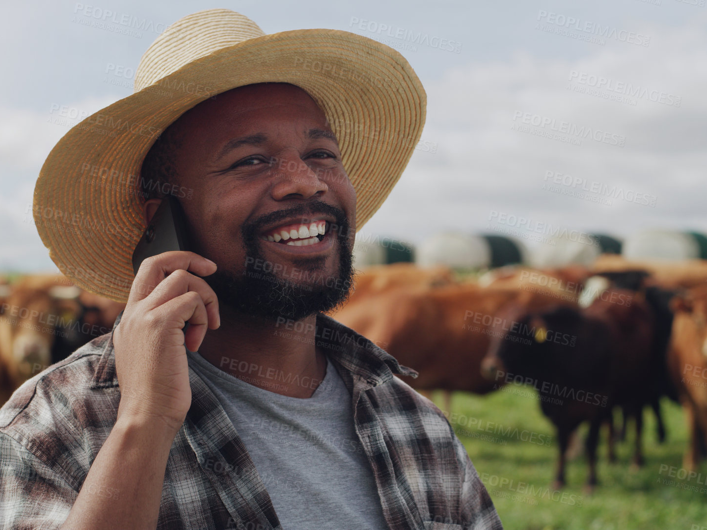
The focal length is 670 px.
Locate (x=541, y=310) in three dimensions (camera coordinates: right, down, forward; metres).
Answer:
(2.08, 0.50, 7.48)

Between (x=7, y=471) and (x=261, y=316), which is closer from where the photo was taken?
(x=7, y=471)

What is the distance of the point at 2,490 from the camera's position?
4.68 feet

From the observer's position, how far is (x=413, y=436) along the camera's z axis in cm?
205

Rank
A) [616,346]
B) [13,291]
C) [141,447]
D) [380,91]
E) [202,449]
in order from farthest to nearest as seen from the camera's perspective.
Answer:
[616,346] > [13,291] > [380,91] > [202,449] > [141,447]

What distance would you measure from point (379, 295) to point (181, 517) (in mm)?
7812

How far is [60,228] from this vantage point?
2320 millimetres

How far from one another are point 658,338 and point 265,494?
8.34 meters

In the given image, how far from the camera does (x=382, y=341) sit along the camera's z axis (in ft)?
27.9

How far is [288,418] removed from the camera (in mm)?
1813

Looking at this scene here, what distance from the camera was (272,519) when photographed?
5.22 feet

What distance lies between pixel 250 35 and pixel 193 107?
33 cm

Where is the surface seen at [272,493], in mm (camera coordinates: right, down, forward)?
(-203, 571, 1667)

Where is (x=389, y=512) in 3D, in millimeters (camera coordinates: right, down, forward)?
(94, 657, 1785)

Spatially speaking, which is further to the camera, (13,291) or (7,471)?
(13,291)

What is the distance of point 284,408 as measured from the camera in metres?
1.85

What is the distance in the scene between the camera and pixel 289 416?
1.83 metres

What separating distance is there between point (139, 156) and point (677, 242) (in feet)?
99.3

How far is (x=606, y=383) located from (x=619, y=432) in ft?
8.85

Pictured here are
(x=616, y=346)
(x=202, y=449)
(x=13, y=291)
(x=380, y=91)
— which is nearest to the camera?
(x=202, y=449)

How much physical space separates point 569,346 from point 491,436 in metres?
2.48

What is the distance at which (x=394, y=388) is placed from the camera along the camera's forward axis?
86.2 inches

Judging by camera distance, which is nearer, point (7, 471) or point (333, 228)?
point (7, 471)
